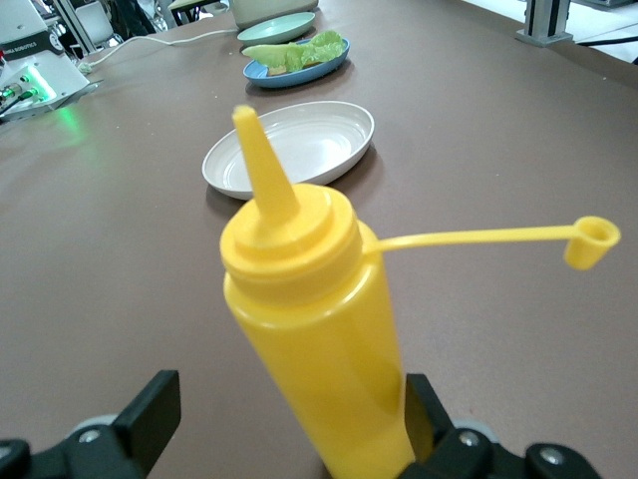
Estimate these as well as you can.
sideways move to the bottle at (315,330): 0.9 cm to the right.
the bottle at (315,330) depth from viewpoint: 9.6 cm.
Image vertical correction to aim the gripper at the bottle at (315,330): Up.
